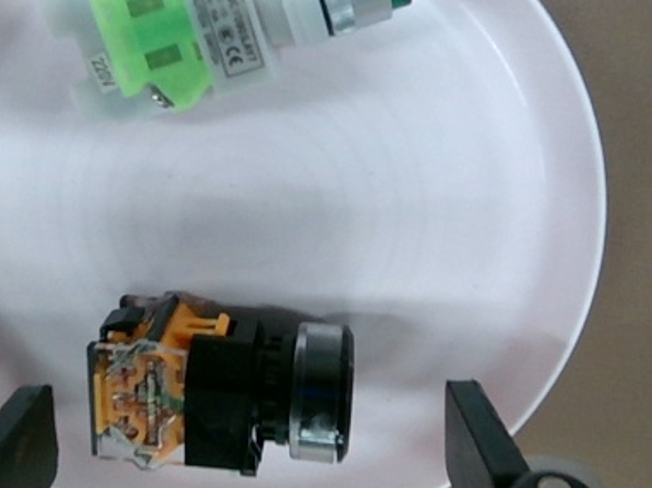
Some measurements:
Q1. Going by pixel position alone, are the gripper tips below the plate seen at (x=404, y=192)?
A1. yes

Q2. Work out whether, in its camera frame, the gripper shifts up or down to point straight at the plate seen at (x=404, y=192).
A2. up

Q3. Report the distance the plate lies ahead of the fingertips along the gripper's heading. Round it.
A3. about 2 cm

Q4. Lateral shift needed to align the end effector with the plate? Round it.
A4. 4 cm to the right

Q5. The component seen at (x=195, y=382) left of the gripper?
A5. yes

